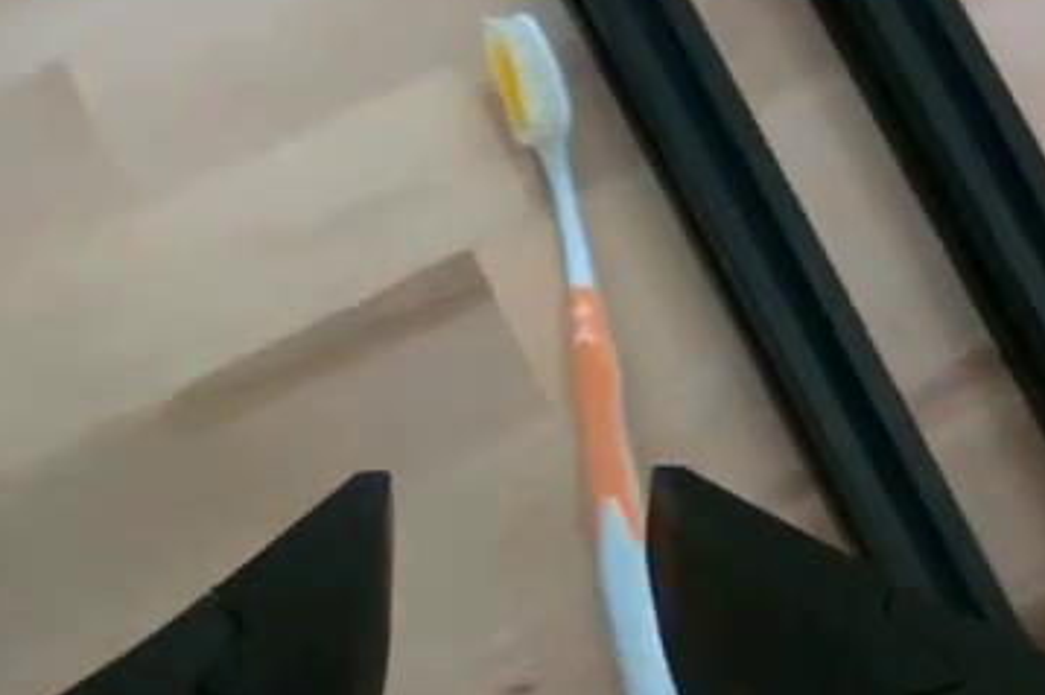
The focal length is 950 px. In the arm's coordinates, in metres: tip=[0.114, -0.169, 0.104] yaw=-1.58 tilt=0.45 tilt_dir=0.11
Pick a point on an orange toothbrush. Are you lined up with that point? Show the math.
Orange toothbrush: pixel (585, 395)
Where the gripper would land: (521, 475)
Error right in the picture ≈ 0.015 m
Error up in the picture ≈ 0.019 m
Picture right, in the arm's axes = (cos(yaw), sin(yaw)) = (cos(-1.58), sin(-1.58)) = (-0.009, -1.000)
Picture up, in the arm's axes = (-sin(yaw), cos(yaw)) = (1.000, -0.009)
Move = error right × picture right + error up × picture up = 0.015 × (-0.009, -1.000) + 0.019 × (1.000, -0.009) = (0.019, -0.015) m
Target = tip + move = (0.114, -0.169) + (0.019, -0.015) = (0.133, -0.184) m
Length of the move = √(0.019² + (-0.015)²) = 0.024 m
Lined up (within 0.02 m)? 0.024 ≥ 0.02, so no
